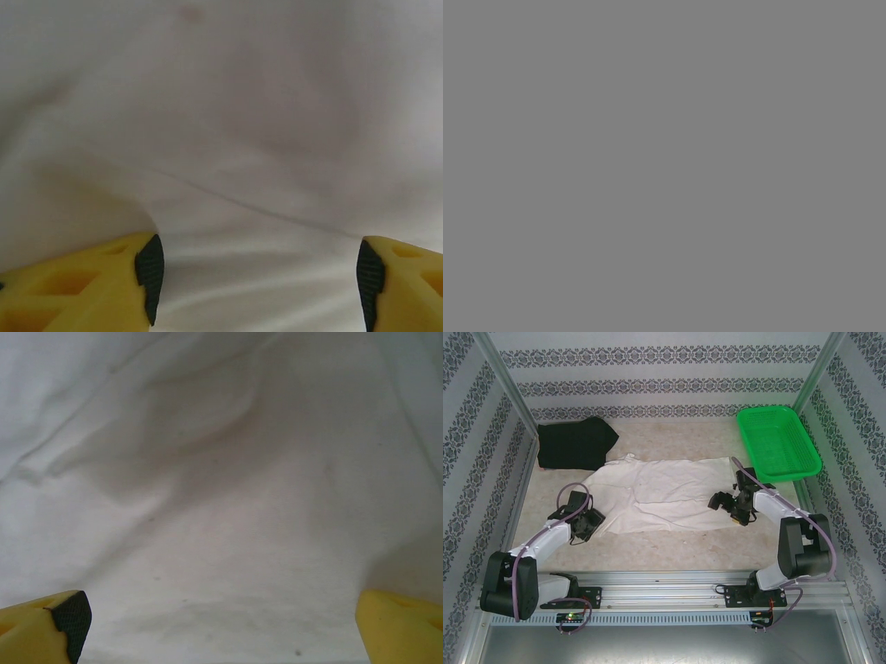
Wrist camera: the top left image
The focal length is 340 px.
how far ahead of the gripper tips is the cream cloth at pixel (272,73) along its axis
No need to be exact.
Approx. 3 centimetres.
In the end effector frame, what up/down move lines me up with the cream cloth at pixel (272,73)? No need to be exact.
That's 4 centimetres up, gripper frame.
